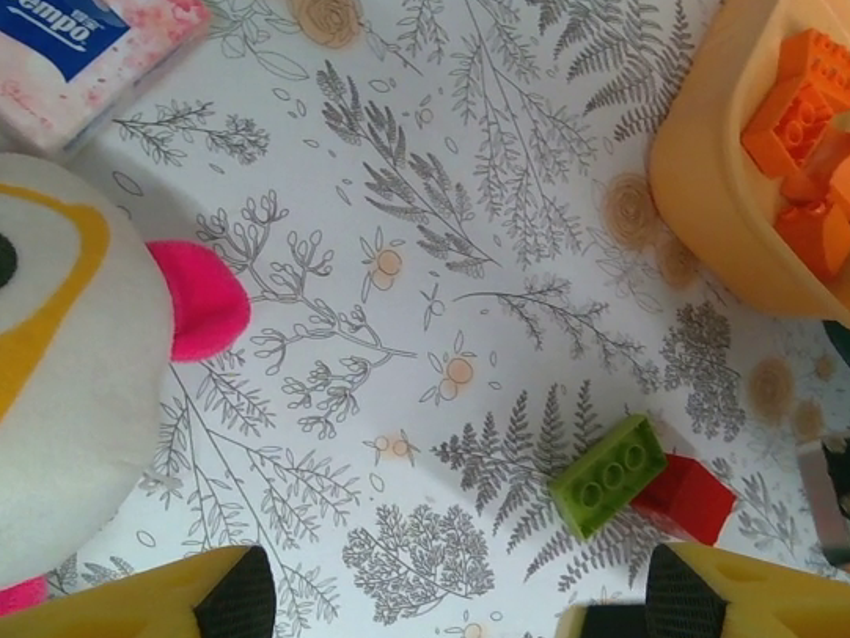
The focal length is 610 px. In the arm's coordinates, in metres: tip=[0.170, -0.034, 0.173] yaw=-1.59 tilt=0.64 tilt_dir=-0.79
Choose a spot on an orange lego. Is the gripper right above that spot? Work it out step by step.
Orange lego: pixel (817, 233)
Going straight down, the gripper lands at: (265, 434)
Gap right in the image ≈ 0.296 m
Gap up in the image ≈ 0.093 m
Image right, in the arm's axes = (cos(yaw), sin(yaw)) = (cos(-1.59), sin(-1.59)) = (-0.019, -1.000)
Image up, in the arm's axes = (-sin(yaw), cos(yaw)) = (1.000, -0.019)
Move = gap right * image right + gap up * image up = 0.296 * (-0.019, -1.000) + 0.093 * (1.000, -0.019) = (0.087, -0.298) m
Goal = tip + move = (0.170, -0.034) + (0.087, -0.298) = (0.257, -0.332) m
Length of the move = sqrt(0.087^2 + (-0.298)^2) = 0.310 m
Lined up (within 0.02 m)? 0.310 >= 0.02, so no
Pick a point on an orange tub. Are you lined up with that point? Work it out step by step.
Orange tub: pixel (717, 201)
Going straight down, the gripper lands at: (265, 434)
Gap right in the image ≈ 0.193 m
Gap up in the image ≈ 0.098 m
Image right, in the arm's axes = (cos(yaw), sin(yaw)) = (cos(-1.59), sin(-1.59)) = (-0.019, -1.000)
Image up, in the arm's axes = (-sin(yaw), cos(yaw)) = (1.000, -0.019)
Move = gap right * image right + gap up * image up = 0.193 * (-0.019, -1.000) + 0.098 * (1.000, -0.019) = (0.094, -0.195) m
Goal = tip + move = (0.170, -0.034) + (0.094, -0.195) = (0.264, -0.229) m
Length of the move = sqrt(0.094^2 + (-0.195)^2) = 0.216 m
Lined up (within 0.02 m)? 0.216 >= 0.02, so no
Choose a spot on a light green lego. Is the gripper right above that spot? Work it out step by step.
Light green lego: pixel (619, 465)
Going straight down, the gripper lands at: (265, 434)
Gap right in the image ≈ 0.167 m
Gap up in the image ≈ -0.027 m
Image right, in the arm's axes = (cos(yaw), sin(yaw)) = (cos(-1.59), sin(-1.59)) = (-0.019, -1.000)
Image up, in the arm's axes = (-sin(yaw), cos(yaw)) = (1.000, -0.019)
Move = gap right * image right + gap up * image up = 0.167 * (-0.019, -1.000) + (-0.027) * (1.000, -0.019) = (-0.030, -0.166) m
Goal = tip + move = (0.170, -0.034) + (-0.030, -0.166) = (0.140, -0.200) m
Length of the move = sqrt((-0.030)^2 + (-0.166)^2) = 0.169 m
Lined up (within 0.02 m)? 0.169 >= 0.02, so no
